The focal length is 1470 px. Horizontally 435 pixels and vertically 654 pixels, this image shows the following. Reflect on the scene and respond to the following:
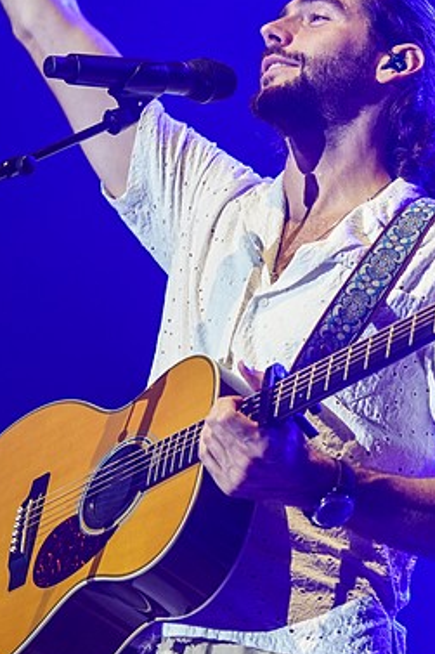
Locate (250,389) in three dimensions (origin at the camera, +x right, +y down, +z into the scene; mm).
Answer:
(58, 110, 2594)

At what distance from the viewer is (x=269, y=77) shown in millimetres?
3319

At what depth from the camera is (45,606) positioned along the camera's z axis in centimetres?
269

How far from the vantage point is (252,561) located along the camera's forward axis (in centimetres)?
254

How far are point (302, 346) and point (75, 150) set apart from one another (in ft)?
8.45

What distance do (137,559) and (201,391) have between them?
0.33 meters

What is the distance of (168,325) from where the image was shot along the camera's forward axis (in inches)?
125

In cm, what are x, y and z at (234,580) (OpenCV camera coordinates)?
(3, 43, 252)

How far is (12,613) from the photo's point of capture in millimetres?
2791

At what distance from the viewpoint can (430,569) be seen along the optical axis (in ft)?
17.4

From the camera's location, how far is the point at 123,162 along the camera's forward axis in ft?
11.5

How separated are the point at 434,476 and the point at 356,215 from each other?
590 mm

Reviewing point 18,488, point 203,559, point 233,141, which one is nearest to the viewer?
point 203,559

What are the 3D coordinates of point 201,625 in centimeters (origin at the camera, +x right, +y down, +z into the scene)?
(-3, 52, 255)

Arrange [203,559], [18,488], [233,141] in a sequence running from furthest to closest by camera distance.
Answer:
[233,141]
[18,488]
[203,559]

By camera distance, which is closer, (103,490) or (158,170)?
(103,490)

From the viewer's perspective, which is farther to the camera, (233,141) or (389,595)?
(233,141)

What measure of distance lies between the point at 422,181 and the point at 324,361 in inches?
45.8

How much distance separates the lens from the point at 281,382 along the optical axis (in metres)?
2.46

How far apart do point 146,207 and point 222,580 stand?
4.07 feet

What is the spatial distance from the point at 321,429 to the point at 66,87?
128 cm

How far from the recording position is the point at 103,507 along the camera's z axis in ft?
8.94

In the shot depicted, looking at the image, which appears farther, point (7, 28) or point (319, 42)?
point (7, 28)
